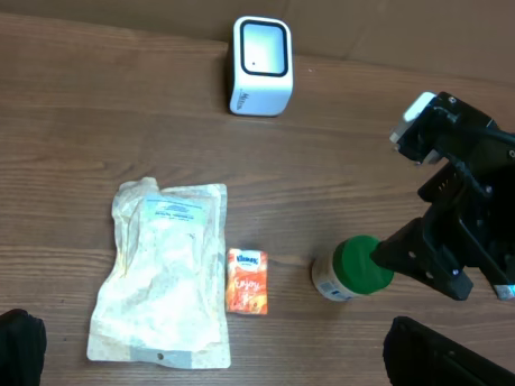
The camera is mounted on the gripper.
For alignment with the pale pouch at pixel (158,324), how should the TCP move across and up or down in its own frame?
Move the gripper 0.058 metres to the left and 0.226 metres down.
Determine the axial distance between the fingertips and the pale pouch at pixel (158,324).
Roughly 0.231 metres ahead of the tips.
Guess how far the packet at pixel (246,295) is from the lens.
Approximately 0.431 metres.
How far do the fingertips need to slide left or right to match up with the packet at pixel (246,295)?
0.041 metres to the right, more or less.
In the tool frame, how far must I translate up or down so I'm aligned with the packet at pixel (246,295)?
The gripper's vertical error to the packet at pixel (246,295), expressed in its own frame, is 0.216 metres down.
